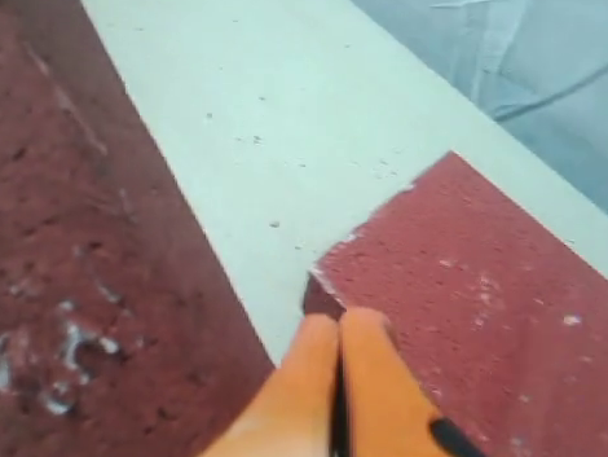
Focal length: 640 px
The camera depth at the point at (x=202, y=7) is 0.440 m.
Along the camera's viewing axis, the light curtain at (x=580, y=23) is 0.368 m out.
In this image, the depth of the point at (x=168, y=128) is roughly 0.387 m.
The segment joining the point at (x=168, y=128) and the light curtain at (x=580, y=23) has a length of 0.255 m.
The point at (x=287, y=241) has a depth from the camera of 0.358 m.
The distance from the camera to the point at (x=410, y=197) is 0.322 m.
The distance from the camera to the point at (x=501, y=326) is 0.291 m.
